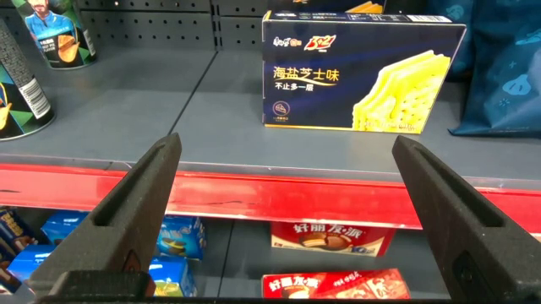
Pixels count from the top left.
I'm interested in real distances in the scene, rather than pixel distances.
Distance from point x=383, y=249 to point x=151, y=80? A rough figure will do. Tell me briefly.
I'd say 56cm.

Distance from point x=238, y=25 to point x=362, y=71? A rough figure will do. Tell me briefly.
I'd say 26cm.

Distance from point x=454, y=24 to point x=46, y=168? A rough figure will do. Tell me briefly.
I'd say 37cm.

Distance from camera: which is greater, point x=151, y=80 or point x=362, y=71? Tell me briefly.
The farther one is point x=151, y=80.

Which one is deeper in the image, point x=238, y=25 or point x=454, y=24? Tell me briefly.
The farther one is point x=238, y=25.

